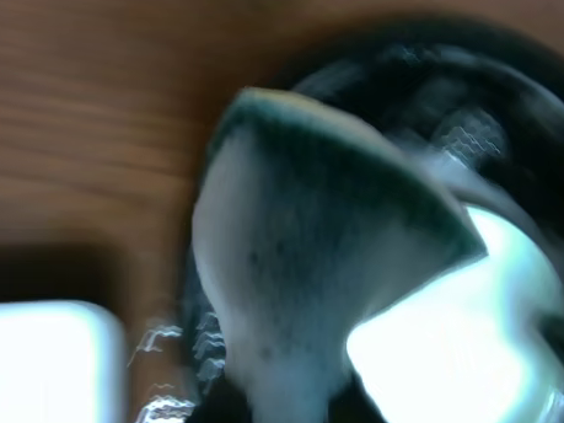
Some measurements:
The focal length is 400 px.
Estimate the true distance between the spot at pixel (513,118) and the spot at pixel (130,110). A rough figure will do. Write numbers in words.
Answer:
twenty-six centimetres
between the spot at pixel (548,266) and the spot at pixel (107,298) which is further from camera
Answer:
the spot at pixel (548,266)
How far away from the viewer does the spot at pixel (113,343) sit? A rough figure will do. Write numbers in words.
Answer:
twenty-one centimetres
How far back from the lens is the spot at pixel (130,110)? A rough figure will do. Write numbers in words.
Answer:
twenty-three centimetres
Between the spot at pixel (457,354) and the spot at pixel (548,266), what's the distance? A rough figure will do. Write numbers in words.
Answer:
ten centimetres
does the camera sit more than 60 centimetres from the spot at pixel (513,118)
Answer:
no
